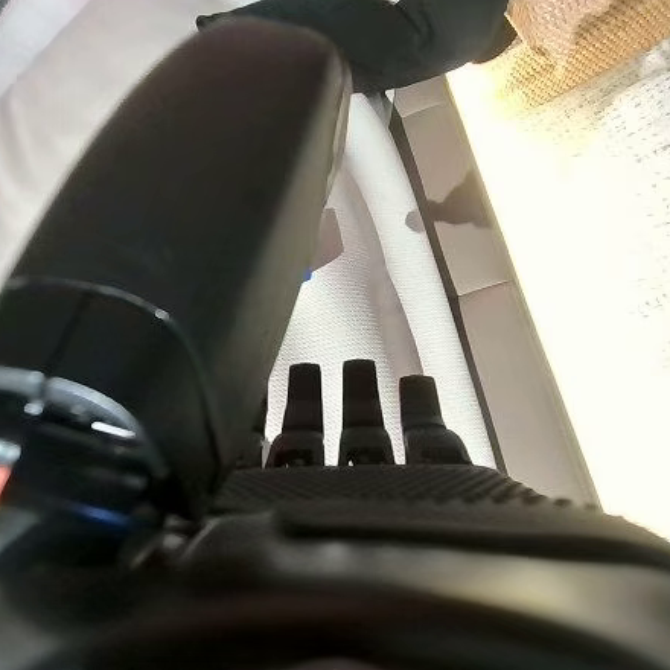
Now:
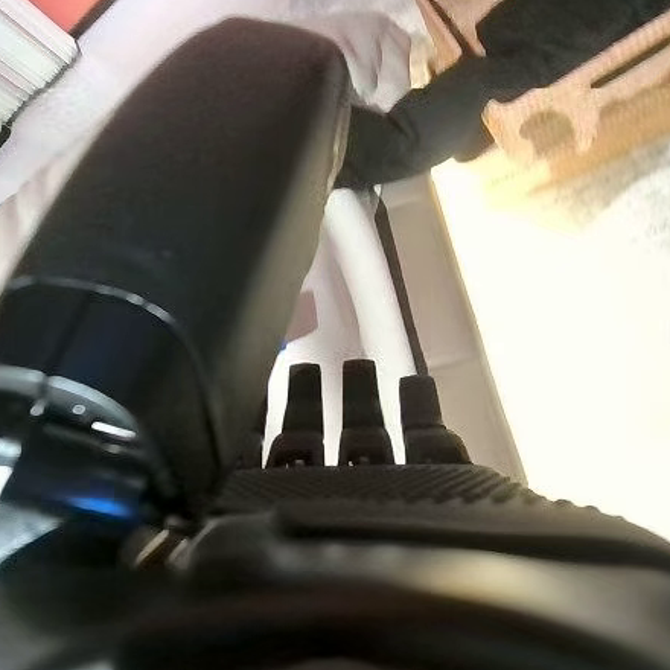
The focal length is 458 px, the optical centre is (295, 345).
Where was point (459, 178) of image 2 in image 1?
[477, 83]
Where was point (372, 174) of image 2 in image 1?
[383, 76]
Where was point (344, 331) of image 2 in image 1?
[370, 259]
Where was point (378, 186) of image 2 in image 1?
[390, 92]
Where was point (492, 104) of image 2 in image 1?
out of view
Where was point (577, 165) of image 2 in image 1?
[602, 63]
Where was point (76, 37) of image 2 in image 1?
out of view
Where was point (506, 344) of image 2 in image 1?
[525, 269]
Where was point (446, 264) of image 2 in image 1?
[472, 179]
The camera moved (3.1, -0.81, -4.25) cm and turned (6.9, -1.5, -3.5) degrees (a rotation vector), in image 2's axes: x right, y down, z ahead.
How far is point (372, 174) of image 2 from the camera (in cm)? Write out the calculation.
In image 1: (383, 76)
Lens distortion: small
Without the rotation = (383, 76) rotated by (-6.9, 1.5, 3.5) degrees = (404, 150)
Disparity in x = 404 - 372 = 32 px
Pixels from centre = 404 - 295 = 109 px
Depth = (focal length * move right - pixels from centre * move ahead) / disparity = (458 * 3.1 - 109 * (-4.25)) / 32 = (1419.8 - (-463.25)) / 32 = 1883.05 / 32 = 58.8 cm
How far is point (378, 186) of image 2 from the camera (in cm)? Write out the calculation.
In image 1: (390, 92)
Lens distortion: small
Without the rotation = (390, 92) rotated by (-6.9, 1.5, 3.5) degrees = (410, 165)
Disparity in x = 410 - 378 = 32 px
Pixels from centre = 410 - 295 = 115 px
Depth = (focal length * move right - pixels from centre * move ahead) / disparity = (458 * 3.1 - 115 * (-4.25)) / 32 = (1419.8 - (-488.75)) / 32 = 1908.55 / 32 = 59.6 cm
